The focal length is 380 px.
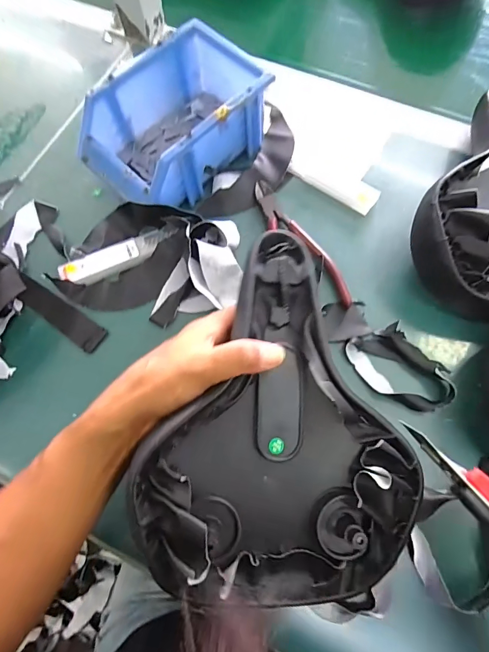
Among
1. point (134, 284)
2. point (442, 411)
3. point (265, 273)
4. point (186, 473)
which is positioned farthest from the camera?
point (134, 284)

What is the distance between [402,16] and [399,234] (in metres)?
0.399

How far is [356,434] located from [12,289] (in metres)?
0.306

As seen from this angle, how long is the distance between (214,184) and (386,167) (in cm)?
18.6

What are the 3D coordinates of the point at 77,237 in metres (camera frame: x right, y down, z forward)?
(-0.173, -0.091, 0.397)

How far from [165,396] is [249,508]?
0.100 m

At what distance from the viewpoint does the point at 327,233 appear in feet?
1.291

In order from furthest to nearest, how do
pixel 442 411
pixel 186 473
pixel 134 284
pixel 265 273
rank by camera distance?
1. pixel 134 284
2. pixel 442 411
3. pixel 265 273
4. pixel 186 473

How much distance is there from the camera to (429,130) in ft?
1.406

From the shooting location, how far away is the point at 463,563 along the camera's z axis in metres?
0.293

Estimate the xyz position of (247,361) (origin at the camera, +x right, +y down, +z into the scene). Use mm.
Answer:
(2, 22, 233)

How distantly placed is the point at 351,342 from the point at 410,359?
2.05 inches

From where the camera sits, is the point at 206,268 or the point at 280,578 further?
the point at 206,268

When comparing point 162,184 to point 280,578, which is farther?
point 162,184

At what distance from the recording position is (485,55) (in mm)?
483

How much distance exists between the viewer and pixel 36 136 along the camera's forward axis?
459 millimetres

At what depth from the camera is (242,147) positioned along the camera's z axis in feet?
1.365

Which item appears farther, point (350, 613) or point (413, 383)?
point (413, 383)

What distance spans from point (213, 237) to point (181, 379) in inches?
7.63

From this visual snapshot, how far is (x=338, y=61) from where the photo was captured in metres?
0.587

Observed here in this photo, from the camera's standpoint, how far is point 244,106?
1.198 feet

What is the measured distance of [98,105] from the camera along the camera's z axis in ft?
1.233

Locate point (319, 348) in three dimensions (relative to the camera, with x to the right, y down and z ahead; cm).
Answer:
(5.1, 1.5, 26.0)
